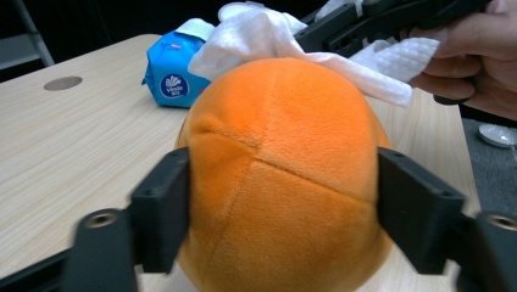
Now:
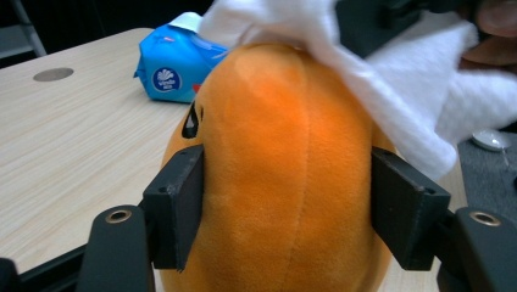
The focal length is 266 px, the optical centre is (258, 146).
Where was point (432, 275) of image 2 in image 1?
[448, 280]
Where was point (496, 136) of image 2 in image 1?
[505, 133]
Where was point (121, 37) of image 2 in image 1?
[127, 43]
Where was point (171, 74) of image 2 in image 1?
[178, 81]
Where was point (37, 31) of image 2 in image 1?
[43, 39]
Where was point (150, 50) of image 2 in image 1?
[158, 57]
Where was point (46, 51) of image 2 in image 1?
[54, 60]
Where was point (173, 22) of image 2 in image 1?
[180, 29]
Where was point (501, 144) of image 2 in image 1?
[510, 140]
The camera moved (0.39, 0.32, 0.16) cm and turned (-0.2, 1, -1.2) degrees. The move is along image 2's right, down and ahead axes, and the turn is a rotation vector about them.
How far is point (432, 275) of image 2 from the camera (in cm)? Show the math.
In image 1: (448, 280)
Lens distortion: small
Corrected for the turn = (448, 280) rotated by (0.2, -1, 1.2) degrees = (438, 281)
Shift in x = 438 − 432 = 6 px, too small to triangulate
Depth ≈ 16.4 cm
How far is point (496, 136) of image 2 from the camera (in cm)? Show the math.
In image 1: (505, 133)
Lens distortion: small
Corrected for the turn = (505, 133) rotated by (0.2, -1, 1.2) degrees = (497, 137)
Shift in x = 497 − 496 = 1 px, too small to triangulate
Depth ≈ 134.8 cm
